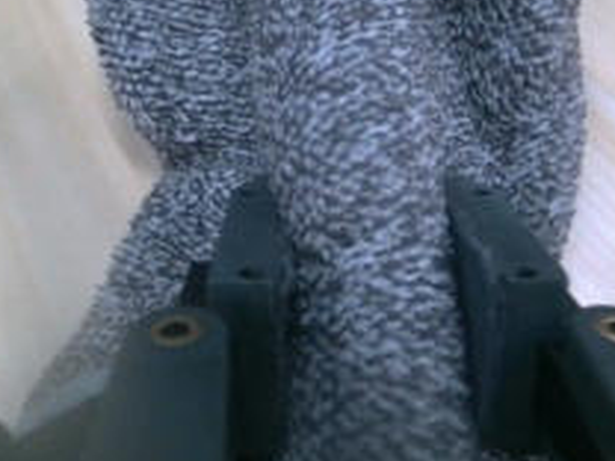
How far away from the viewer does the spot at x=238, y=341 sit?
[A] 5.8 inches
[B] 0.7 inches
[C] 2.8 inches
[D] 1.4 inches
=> C
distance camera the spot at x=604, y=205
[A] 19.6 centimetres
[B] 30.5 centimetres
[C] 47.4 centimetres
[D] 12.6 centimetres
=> D
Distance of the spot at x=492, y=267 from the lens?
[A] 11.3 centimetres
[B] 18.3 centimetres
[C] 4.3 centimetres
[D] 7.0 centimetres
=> D
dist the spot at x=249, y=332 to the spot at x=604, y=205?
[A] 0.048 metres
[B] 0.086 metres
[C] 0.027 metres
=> B
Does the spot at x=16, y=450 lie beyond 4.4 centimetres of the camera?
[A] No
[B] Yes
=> B
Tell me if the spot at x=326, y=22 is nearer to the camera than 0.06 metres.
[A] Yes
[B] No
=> B
